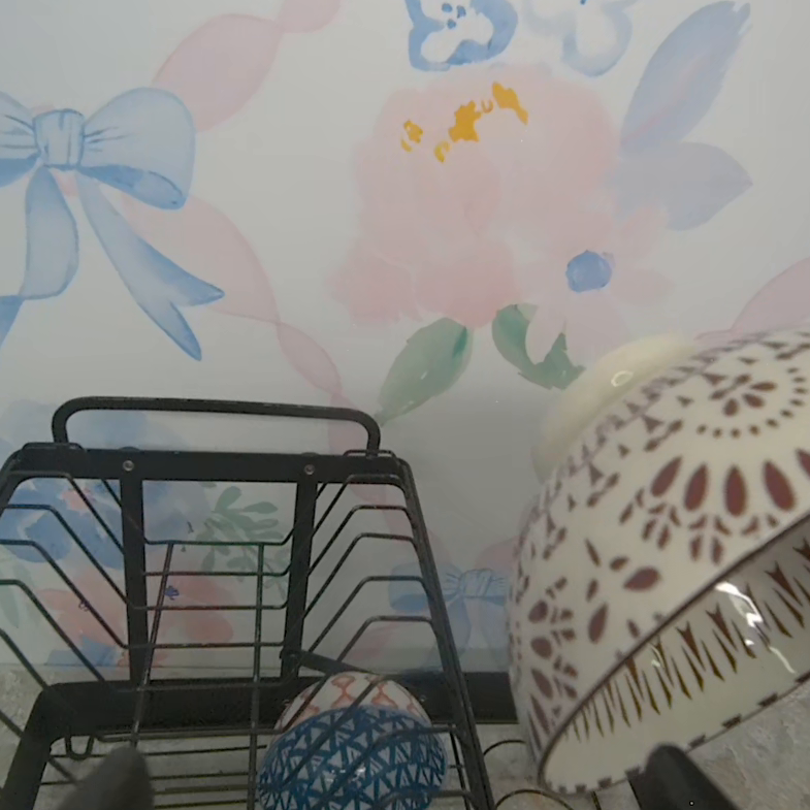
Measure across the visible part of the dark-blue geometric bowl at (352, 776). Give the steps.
Actual span ≈ 11.1 cm
Opposite edges: (261, 805), (430, 721)
Apparent span = √((430 − 261)² + (805 − 721)²) = 189 px
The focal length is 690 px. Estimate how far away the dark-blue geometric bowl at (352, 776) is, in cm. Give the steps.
Depth = focal length × actual span ÷ apparent span = 690 × 11.1 ÷ 189 = 40.5 cm
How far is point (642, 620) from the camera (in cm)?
10.0
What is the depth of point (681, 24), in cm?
38.7
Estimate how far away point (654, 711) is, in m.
0.179
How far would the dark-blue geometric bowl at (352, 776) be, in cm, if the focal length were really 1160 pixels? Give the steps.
Depth = focal length × actual span ÷ apparent span = 1160 × 11.1 ÷ 189 = 68.1 cm
